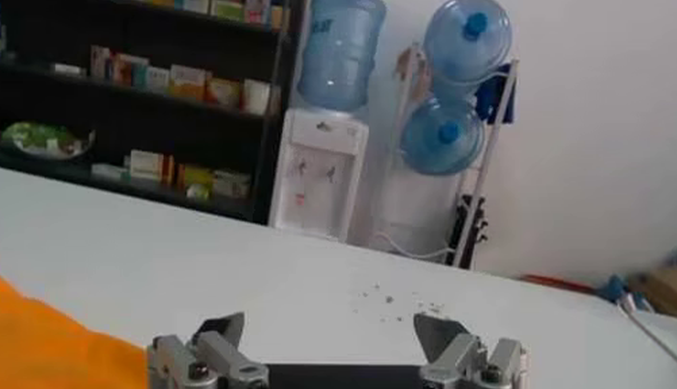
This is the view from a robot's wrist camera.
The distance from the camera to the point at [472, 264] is two hundred seven centimetres.
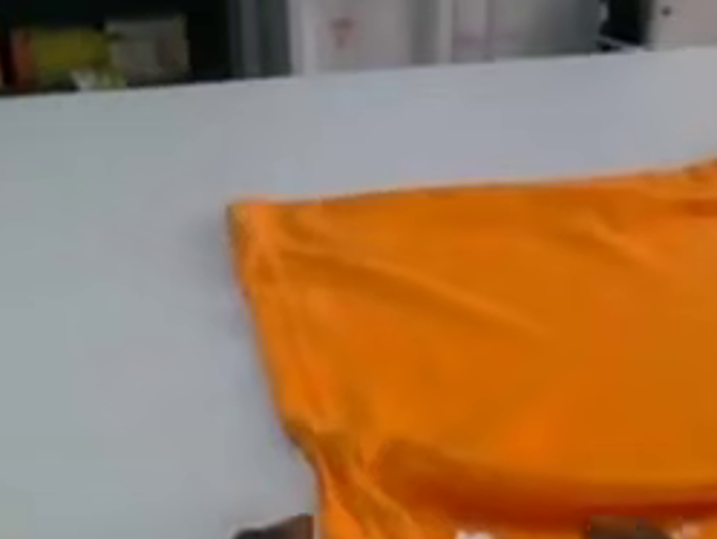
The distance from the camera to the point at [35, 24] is one hundred eighty-five centimetres.
